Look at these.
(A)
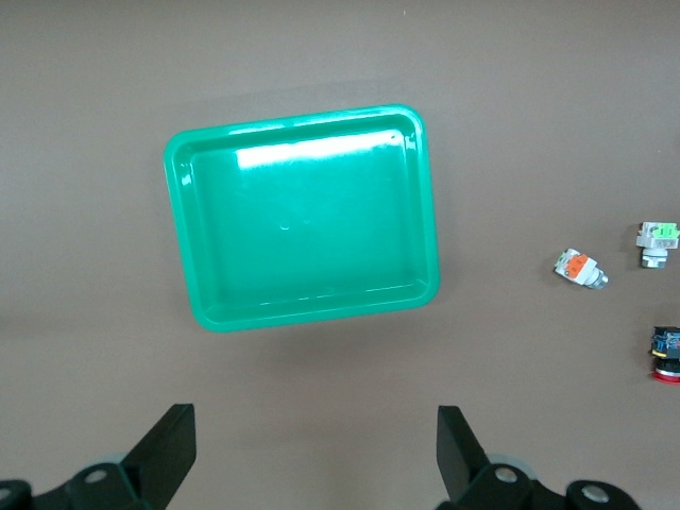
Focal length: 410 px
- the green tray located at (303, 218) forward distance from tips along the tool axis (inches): 16
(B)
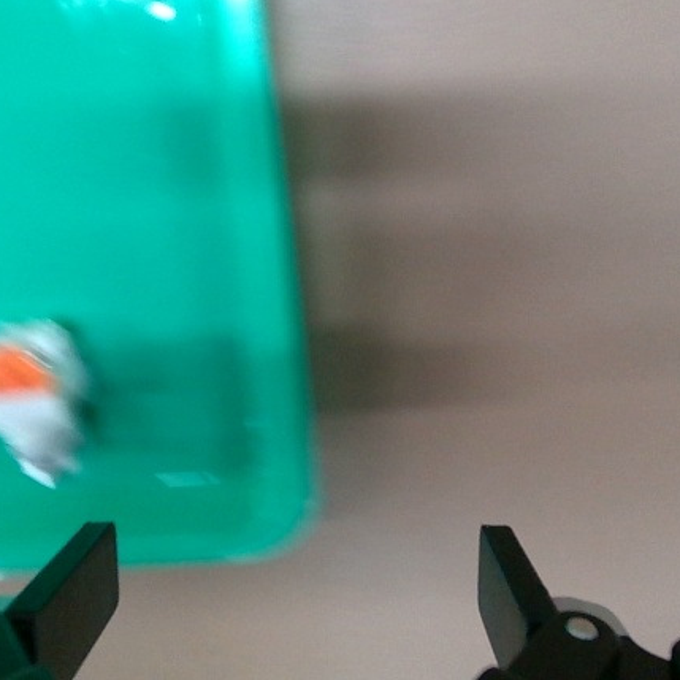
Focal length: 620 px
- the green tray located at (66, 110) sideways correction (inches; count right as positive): -4
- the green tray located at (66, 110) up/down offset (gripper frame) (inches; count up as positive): 5
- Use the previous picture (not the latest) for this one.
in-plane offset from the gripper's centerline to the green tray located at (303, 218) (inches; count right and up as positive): -2, 3
